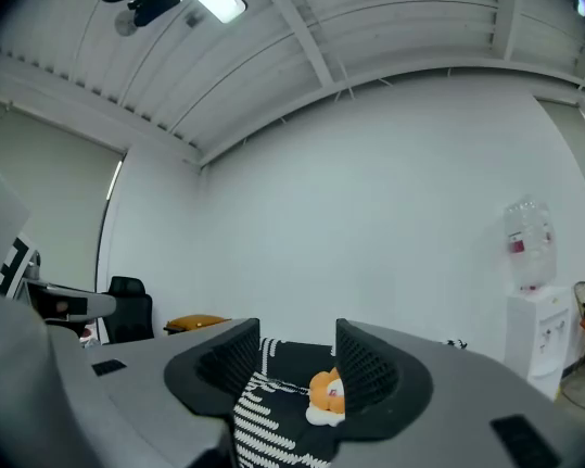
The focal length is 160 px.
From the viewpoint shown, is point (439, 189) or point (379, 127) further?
point (379, 127)

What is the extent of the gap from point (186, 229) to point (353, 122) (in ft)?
7.129

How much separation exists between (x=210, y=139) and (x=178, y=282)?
6.157ft

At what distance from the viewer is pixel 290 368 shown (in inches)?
37.07

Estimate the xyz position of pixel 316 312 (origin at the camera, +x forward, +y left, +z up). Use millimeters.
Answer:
(1063, -163, -543)

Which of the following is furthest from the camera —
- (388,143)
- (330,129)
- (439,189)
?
(330,129)

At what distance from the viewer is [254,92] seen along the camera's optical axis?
1.407m

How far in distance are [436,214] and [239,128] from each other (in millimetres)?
2233

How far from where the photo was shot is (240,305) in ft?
4.579

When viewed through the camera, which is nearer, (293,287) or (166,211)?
(293,287)

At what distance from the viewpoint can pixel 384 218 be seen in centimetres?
98.2

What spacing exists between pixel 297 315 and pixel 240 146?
207.4 centimetres

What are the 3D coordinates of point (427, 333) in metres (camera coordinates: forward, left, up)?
(0.700, -0.789, -0.586)

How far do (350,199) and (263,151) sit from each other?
45.57 inches

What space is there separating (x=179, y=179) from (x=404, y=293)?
2606 mm

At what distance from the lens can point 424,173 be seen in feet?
2.937

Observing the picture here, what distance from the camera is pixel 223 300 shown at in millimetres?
1521

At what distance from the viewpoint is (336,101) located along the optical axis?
1389 millimetres

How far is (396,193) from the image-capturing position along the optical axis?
0.972 metres

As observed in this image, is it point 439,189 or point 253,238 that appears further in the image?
point 253,238

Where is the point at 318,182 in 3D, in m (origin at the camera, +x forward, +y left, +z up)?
(1.284, -0.209, 0.413)

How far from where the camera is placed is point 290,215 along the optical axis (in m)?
1.343

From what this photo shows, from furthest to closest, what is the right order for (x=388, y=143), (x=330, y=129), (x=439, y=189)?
(x=330, y=129) → (x=388, y=143) → (x=439, y=189)
